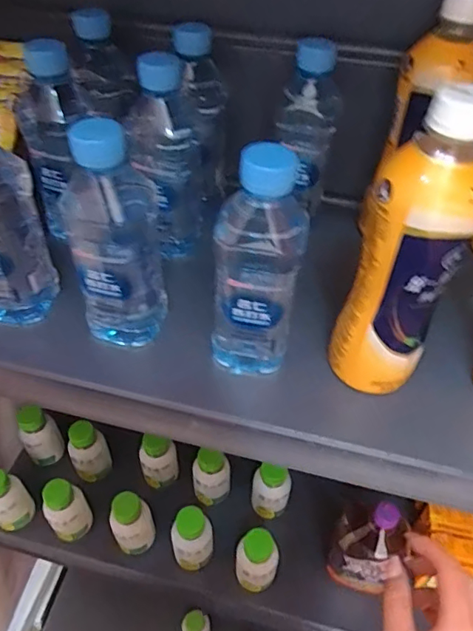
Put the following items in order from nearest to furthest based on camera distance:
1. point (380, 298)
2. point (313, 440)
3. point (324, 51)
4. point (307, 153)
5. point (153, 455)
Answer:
point (380, 298), point (313, 440), point (324, 51), point (307, 153), point (153, 455)

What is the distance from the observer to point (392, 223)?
0.916 feet

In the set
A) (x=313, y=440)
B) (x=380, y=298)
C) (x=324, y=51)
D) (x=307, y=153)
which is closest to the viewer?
(x=380, y=298)

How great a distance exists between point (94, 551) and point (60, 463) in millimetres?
171

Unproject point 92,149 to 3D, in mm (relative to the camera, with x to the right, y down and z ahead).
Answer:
(-86, -99, 296)

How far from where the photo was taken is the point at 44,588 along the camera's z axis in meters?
1.111

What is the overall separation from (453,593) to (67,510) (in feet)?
1.907

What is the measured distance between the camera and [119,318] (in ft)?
1.324

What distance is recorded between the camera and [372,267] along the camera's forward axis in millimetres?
309

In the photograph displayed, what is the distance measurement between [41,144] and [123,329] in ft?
0.610

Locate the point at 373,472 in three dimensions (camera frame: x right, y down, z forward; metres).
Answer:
(0.099, 0.114, 0.359)

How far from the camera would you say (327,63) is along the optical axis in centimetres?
40.8

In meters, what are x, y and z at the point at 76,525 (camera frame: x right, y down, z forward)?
(-0.243, 0.319, 0.753)

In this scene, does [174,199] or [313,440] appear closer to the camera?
[313,440]

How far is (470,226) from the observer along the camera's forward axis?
268 mm

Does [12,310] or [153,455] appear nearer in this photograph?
[12,310]

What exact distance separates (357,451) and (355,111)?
0.372 m

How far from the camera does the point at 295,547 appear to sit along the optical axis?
2.699ft

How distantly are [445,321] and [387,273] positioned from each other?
0.194 metres

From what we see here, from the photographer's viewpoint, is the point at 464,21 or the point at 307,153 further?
the point at 307,153

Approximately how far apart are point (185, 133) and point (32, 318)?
204mm

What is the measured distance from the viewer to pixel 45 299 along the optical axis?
1.380 ft

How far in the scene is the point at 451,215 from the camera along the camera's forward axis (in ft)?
0.855
